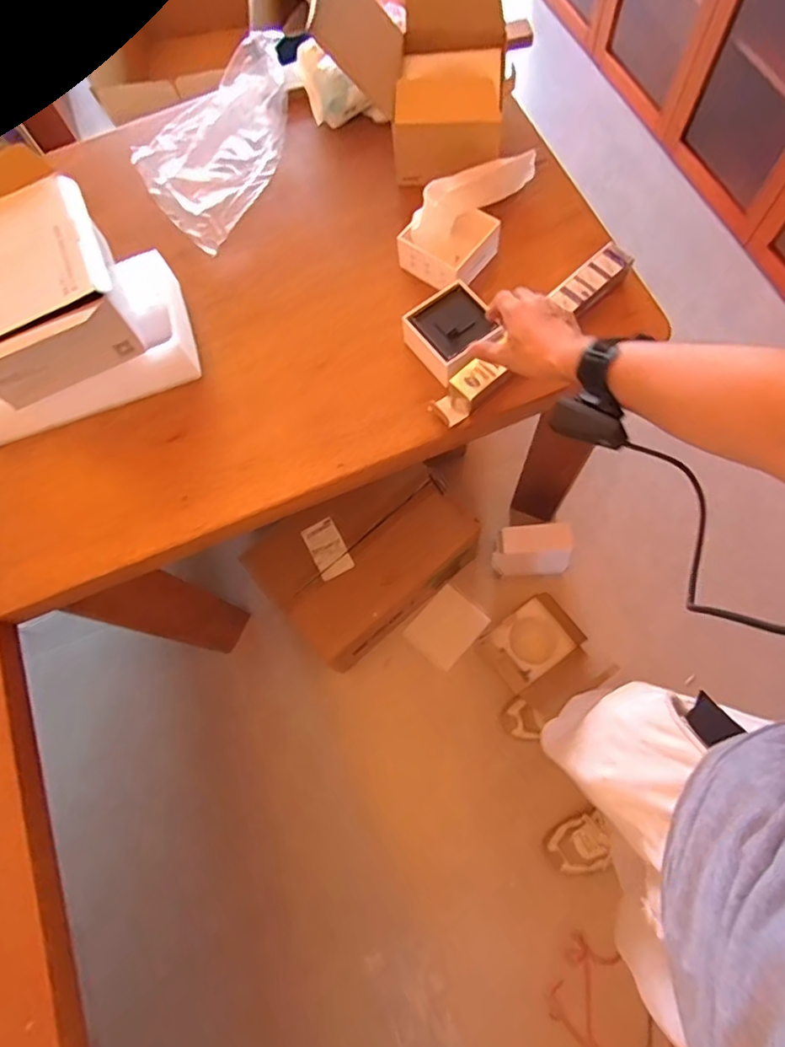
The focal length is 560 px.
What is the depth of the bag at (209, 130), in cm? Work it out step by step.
Edges: (282, 35), (140, 177)
True size ≈ 30.8 cm
Apparent size = √((282 - 140)² + (177 - 35)²) = 201 px
Distance = focal length · true size / apparent size = 560 · 30.8 / 201 = 85.8 cm
